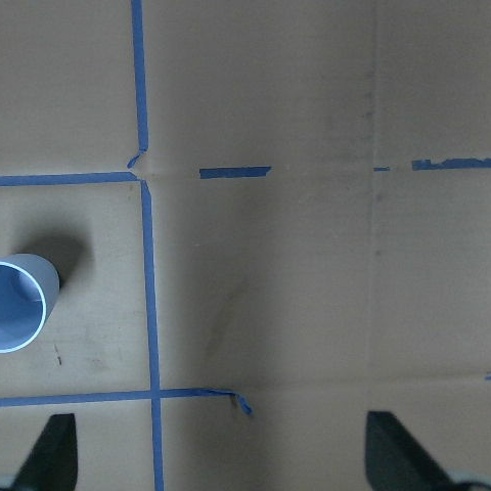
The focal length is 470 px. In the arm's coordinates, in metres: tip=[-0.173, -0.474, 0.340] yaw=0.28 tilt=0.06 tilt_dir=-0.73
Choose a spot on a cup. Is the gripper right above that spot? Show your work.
Cup: pixel (3, 301)
Spot straight below the gripper: (187, 250)
Offset right in the picture ≈ -0.187 m
Offset up in the picture ≈ -0.045 m
Picture right, in the arm's axes = (cos(yaw), sin(yaw)) = (cos(0.28), sin(0.28)) = (0.961, 0.276)
Picture up, in the arm's axes = (-sin(yaw), cos(yaw)) = (-0.276, 0.961)
Move = offset right × picture right + offset up × picture up = -0.187 × (0.961, 0.276) + (-0.045) × (-0.276, 0.961) = (-0.167, -0.095) m
Goal = tip + move = (-0.173, -0.474) + (-0.167, -0.095) = (-0.340, -0.569) m
Distance to move = √((-0.167)² + (-0.095)²) = 0.192 m
Lined up (within 0.02 m)? 0.192 ≥ 0.02, so no
